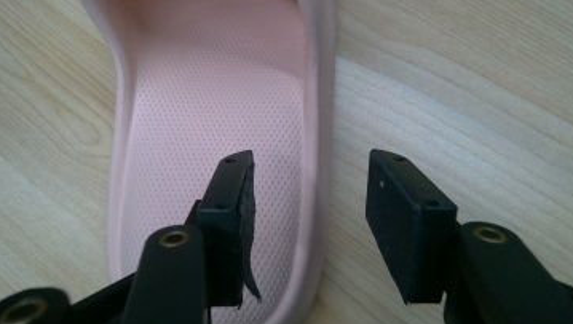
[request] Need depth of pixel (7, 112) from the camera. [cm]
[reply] Around 17.4 centimetres.
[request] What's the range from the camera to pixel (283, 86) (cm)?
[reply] Around 14.0 centimetres.
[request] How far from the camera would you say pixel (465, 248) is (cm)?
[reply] Around 6.6 centimetres.
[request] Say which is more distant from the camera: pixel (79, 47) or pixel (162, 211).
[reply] Pixel (79, 47).
